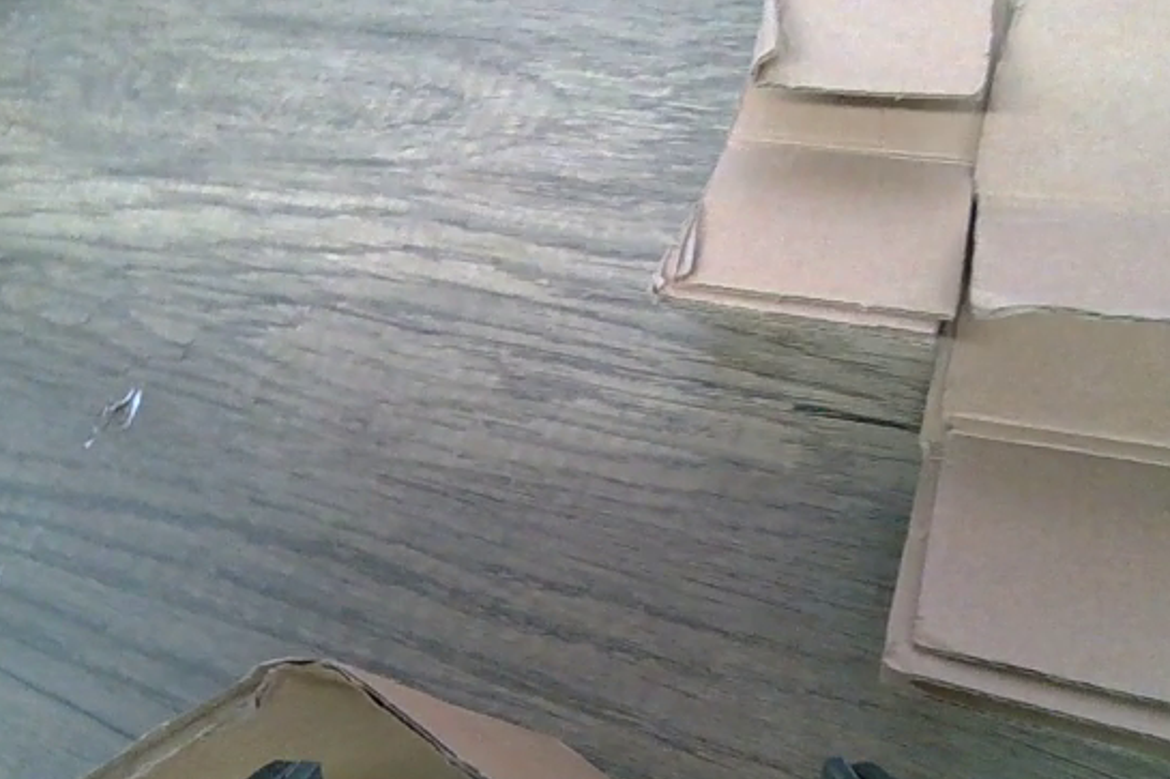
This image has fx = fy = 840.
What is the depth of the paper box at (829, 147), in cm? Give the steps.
Actual span ≈ 5.6 cm
Opposite edges: (729, 133), (972, 168)
Span in the image = √((972 - 729)² + (168 - 133)²) = 246 px
Distance = focal length · actual span / span in the image = 840 · 5.6 / 246 = 19.1 cm
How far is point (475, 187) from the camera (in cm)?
23.5
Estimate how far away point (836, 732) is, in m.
0.16
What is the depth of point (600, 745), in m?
0.18
